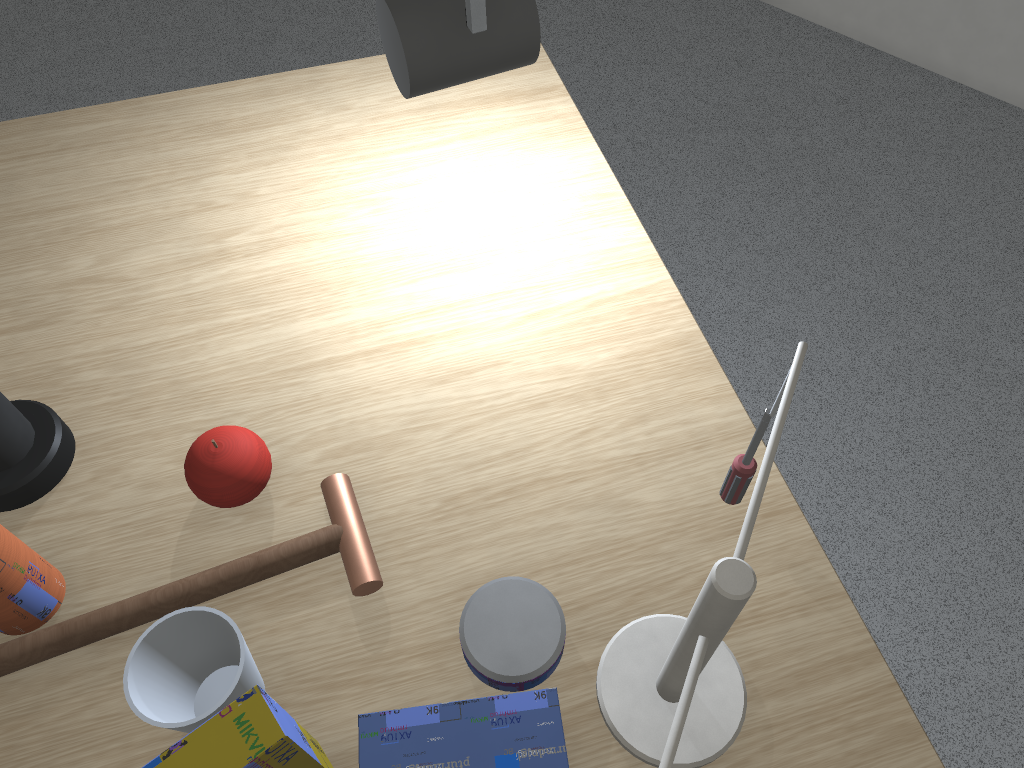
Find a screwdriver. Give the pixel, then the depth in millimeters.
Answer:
(743,466), 633 millimeters

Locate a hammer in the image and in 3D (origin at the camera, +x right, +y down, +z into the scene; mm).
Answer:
(215, 583), at (-248, 167, 656)

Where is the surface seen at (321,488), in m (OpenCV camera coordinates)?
(-0.174, 0.095, 0.716)

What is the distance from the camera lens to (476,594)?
636mm

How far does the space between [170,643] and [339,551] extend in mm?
153

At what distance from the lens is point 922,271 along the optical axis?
2.145 m

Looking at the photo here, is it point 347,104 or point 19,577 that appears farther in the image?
point 347,104

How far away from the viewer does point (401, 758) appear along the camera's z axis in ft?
1.728

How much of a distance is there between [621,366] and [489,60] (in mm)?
344

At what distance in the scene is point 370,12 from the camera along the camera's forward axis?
116.02 inches

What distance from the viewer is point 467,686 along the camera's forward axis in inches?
24.72

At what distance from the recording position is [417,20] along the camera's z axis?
21.63 inches

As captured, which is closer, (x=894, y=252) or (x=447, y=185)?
(x=447, y=185)

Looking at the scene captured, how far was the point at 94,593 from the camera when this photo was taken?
26.66 inches

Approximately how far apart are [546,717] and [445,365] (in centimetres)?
38.1

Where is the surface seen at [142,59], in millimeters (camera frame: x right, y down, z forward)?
(-1314, -1154, 2790)

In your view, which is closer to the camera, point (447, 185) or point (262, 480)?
point (262, 480)

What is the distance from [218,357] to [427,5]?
439 mm

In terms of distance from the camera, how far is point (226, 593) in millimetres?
666
